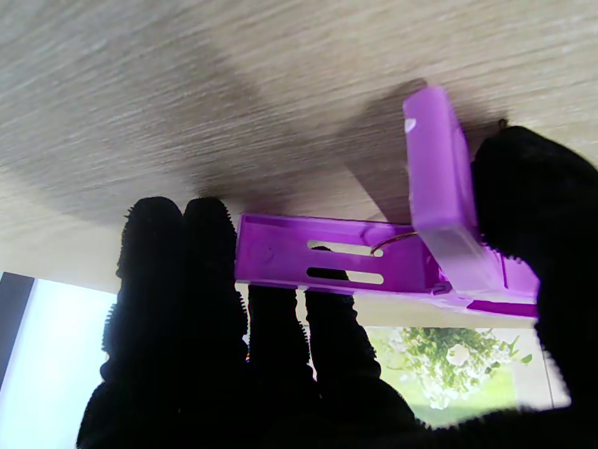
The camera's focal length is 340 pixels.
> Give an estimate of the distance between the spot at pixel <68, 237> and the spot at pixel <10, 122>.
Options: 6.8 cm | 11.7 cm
11.7 cm
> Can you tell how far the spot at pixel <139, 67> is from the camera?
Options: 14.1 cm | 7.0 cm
7.0 cm
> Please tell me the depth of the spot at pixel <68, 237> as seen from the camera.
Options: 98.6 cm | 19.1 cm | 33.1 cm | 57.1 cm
19.1 cm
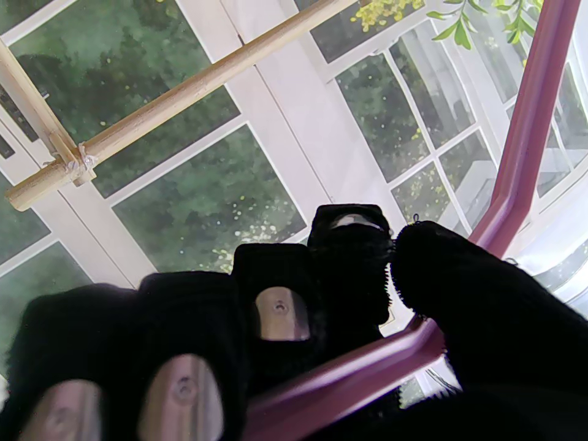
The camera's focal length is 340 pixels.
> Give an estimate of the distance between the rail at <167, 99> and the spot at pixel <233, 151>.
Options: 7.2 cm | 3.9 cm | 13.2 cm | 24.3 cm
24.3 cm
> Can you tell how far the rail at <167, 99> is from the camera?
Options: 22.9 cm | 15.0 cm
22.9 cm
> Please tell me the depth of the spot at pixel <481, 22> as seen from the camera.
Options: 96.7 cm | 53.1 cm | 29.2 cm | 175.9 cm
53.1 cm
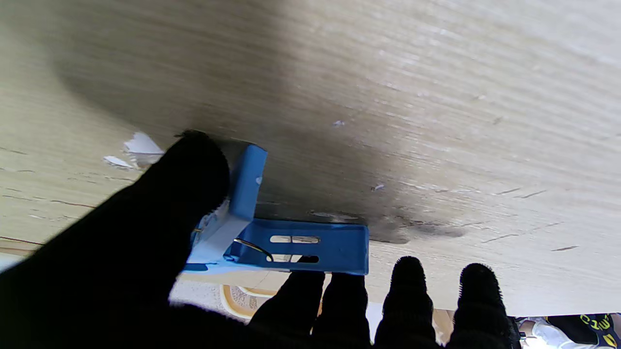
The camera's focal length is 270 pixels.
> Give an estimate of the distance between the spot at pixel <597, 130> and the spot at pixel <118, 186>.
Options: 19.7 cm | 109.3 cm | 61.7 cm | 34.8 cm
19.7 cm
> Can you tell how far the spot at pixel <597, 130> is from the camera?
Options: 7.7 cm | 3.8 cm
7.7 cm
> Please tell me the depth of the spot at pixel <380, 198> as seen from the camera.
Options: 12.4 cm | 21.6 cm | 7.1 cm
12.4 cm
